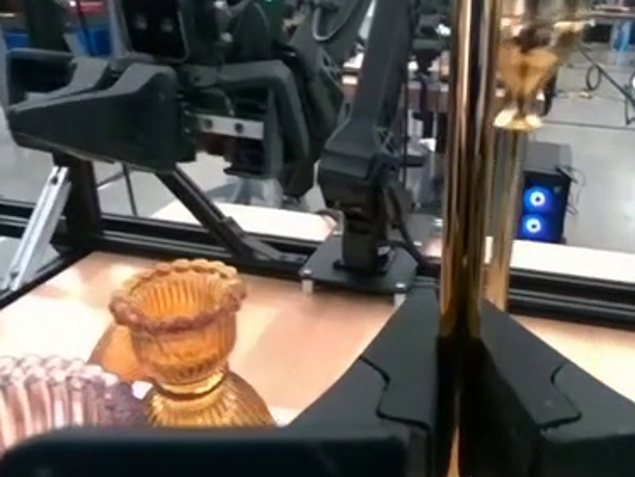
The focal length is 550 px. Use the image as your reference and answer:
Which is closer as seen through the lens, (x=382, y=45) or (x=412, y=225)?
(x=382, y=45)

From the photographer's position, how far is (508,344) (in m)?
0.077

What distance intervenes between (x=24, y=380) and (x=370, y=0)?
0.441 m

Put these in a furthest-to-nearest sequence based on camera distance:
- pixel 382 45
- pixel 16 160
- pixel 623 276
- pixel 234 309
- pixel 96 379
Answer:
pixel 16 160 > pixel 623 276 > pixel 382 45 > pixel 234 309 > pixel 96 379

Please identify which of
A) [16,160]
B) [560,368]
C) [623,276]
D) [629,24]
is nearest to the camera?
[560,368]

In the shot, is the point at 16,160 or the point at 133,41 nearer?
the point at 133,41

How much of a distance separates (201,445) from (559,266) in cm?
69.3

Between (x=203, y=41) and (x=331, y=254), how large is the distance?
36.2 cm

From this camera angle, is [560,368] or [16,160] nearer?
[560,368]

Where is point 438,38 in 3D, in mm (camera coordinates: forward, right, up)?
(560, 127, 210)

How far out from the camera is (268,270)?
66.5 cm

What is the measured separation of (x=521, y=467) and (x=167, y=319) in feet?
0.398

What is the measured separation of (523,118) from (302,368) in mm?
423

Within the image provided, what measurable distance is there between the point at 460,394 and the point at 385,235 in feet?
1.762

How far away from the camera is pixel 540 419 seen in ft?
0.191

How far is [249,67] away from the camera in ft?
1.018

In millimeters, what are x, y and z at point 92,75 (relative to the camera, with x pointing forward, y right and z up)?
(323, -123, 91)

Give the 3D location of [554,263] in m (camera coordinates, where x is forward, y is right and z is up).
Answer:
(0.660, 0.297, -0.032)

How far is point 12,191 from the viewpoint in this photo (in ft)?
10.547

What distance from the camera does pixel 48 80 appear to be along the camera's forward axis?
0.362 meters

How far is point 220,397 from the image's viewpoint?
0.601 ft

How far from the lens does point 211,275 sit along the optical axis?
0.606 feet

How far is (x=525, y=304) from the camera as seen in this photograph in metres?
0.574
